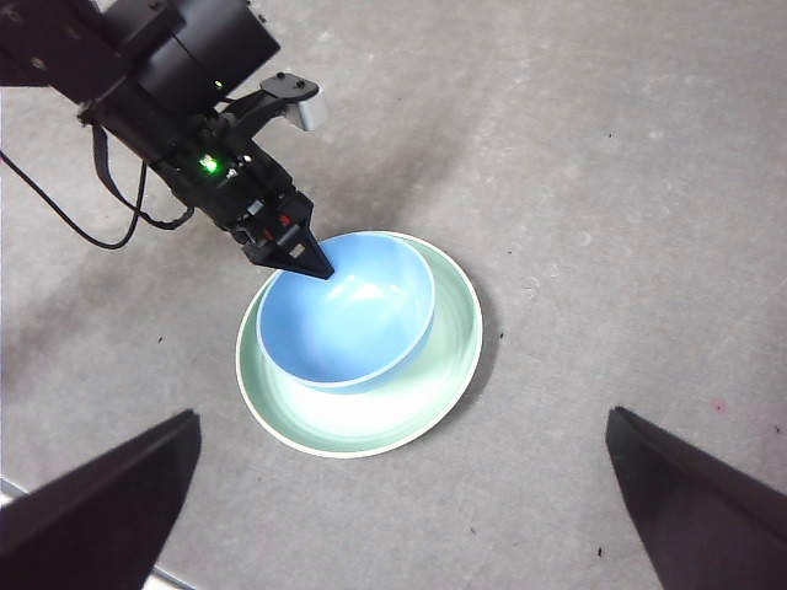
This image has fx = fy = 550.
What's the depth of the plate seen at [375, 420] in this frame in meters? 0.42m.
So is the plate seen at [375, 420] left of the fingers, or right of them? Left.
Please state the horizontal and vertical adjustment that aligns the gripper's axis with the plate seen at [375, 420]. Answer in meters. Left 0.02m; down 0.17m.
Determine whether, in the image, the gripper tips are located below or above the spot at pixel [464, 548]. Above.
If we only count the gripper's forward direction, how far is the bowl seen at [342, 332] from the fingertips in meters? 0.32m.
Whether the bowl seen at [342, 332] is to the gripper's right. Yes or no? No.
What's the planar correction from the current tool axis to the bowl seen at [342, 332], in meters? Left 0.05m; down 0.13m.
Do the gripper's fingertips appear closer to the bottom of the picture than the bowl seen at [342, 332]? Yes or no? Yes.
